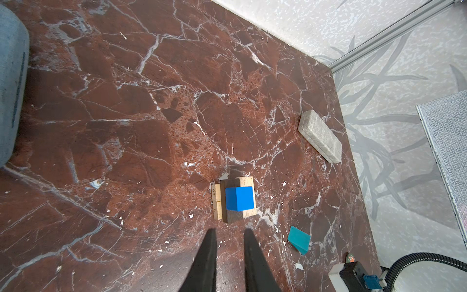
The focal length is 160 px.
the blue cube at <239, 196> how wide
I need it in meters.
roughly 0.040 m
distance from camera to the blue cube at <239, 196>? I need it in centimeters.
roughly 22.7 cm
